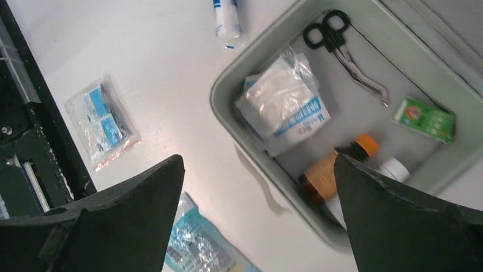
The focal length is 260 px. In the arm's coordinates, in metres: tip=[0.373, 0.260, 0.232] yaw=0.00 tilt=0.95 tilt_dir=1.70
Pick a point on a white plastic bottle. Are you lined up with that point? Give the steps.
White plastic bottle: at (392, 169)
Going straight down, the gripper lands at: (286, 148)
Gap right in the picture ≈ 0.126 m
Gap up in the picture ≈ -0.023 m
Picture right, in the arm's axes = (cos(yaw), sin(yaw)) = (cos(0.00), sin(0.00)) = (1.000, 0.000)
Picture up, in the arm's axes = (-sin(yaw), cos(yaw)) = (0.000, 1.000)
Move = gap right * picture right + gap up * picture up = 0.126 * (1.000, 0.000) + (-0.023) * (0.000, 1.000) = (0.126, -0.023) m
New position = tip + move = (0.373, 0.260) + (0.126, -0.023) = (0.499, 0.237) m
Distance to move = sqrt(0.126^2 + (-0.023)^2) = 0.128 m
Lined up (within 0.02 m)? 0.128 >= 0.02, so no
